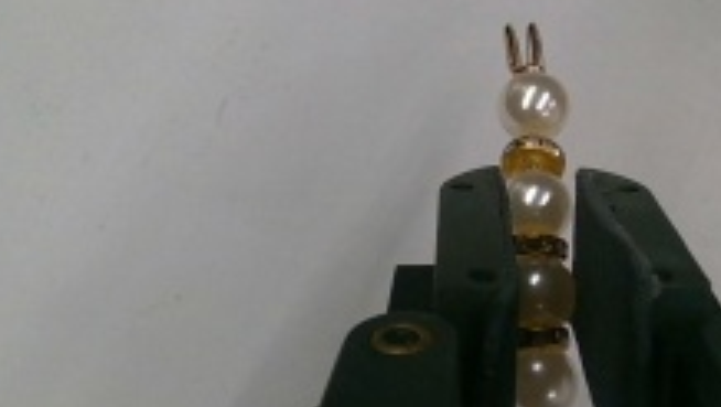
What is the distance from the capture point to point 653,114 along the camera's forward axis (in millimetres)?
185

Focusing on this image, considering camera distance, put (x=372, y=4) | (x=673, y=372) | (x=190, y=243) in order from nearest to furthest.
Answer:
1. (x=673, y=372)
2. (x=190, y=243)
3. (x=372, y=4)

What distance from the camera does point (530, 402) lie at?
3.71 inches

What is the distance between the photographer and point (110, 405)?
173 millimetres

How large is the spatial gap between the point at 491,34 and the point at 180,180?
9.1cm

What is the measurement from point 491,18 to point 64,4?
0.380 feet

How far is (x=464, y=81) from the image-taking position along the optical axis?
19.4 cm

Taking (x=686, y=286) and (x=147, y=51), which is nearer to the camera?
(x=686, y=286)

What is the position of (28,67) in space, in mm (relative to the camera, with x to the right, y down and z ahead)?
(-85, -35, 206)

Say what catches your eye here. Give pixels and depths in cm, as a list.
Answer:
- glossy pearl-and-gold bead pin (537, 239): 9.8 cm
- matte white table (38, 160): 19.6 cm

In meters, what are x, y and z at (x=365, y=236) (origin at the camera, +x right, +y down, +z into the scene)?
(0.002, 0.008, 0.181)

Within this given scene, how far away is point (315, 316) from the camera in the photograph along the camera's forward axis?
17.5 cm

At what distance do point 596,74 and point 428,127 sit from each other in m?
0.05

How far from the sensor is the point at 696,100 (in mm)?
185

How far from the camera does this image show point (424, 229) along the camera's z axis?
0.18 meters

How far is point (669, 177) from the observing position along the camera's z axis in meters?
0.18

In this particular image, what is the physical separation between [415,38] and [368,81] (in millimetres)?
18

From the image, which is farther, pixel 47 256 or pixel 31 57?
pixel 31 57
